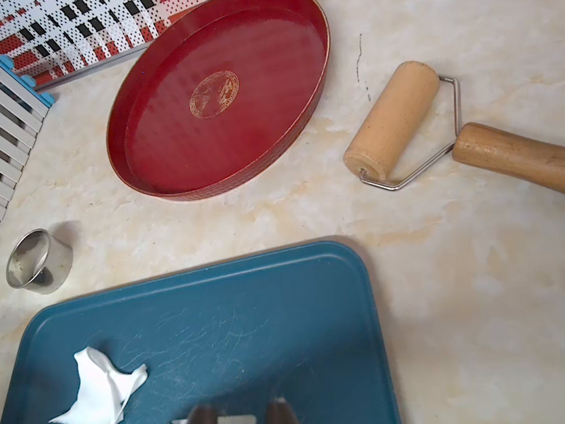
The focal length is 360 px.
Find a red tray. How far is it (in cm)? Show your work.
Location: (217, 97)
Endpoints: (130, 185), (314, 1)
Apparent span = sqrt((314 - 130)^2 + (185 - 1)^2) = 260 px
True span: about 29.5 cm
Distance from the camera = focal length * true span / apparent span = 360 * 29.5 / 260 = 40.8 cm
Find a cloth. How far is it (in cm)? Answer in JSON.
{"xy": [107, 389], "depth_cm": 32.6}
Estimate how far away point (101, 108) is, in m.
0.563
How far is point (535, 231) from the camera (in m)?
0.248
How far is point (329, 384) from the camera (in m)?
0.258
